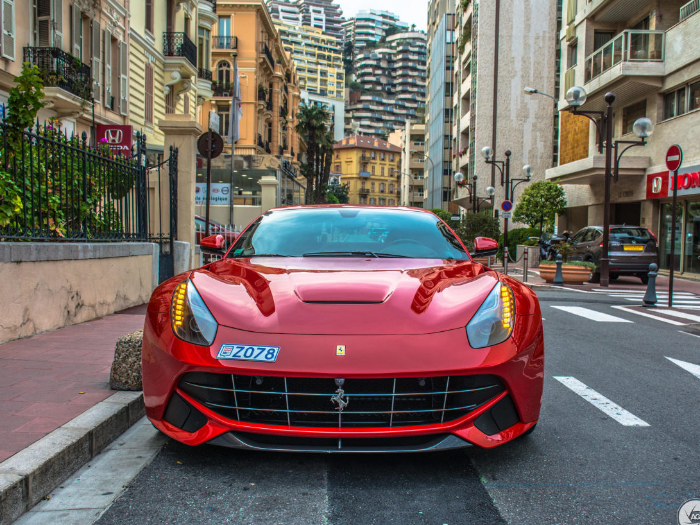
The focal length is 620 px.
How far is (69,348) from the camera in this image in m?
5.38

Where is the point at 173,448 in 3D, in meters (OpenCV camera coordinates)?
(-0.92, 0.97, 3.27)

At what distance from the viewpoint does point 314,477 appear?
2901 millimetres

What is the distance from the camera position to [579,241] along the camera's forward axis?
62.2 ft

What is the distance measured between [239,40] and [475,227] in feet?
100

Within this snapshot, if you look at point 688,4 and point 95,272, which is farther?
point 688,4

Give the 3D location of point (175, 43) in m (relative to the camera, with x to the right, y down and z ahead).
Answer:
(-7.58, -9.53, 27.32)

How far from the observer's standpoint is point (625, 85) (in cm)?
2232

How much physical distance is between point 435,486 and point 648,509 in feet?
2.91

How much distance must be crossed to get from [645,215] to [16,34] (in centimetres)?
2039

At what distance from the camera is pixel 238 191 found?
39321mm

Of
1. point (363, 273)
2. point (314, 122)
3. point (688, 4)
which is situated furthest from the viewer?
point (314, 122)

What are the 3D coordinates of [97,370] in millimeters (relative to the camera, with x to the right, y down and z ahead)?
(-1841, 788, 4572)

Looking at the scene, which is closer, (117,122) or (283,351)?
(283,351)

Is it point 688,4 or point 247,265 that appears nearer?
point 247,265

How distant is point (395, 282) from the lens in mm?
3263

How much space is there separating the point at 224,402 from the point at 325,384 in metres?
0.48

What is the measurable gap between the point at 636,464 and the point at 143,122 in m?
23.7

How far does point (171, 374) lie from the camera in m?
2.91

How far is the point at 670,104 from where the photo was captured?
21.4 meters

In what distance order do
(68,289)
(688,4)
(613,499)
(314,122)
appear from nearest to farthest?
1. (613,499)
2. (68,289)
3. (688,4)
4. (314,122)

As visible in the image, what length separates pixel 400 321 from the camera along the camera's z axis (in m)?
2.88

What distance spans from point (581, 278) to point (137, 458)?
604 inches
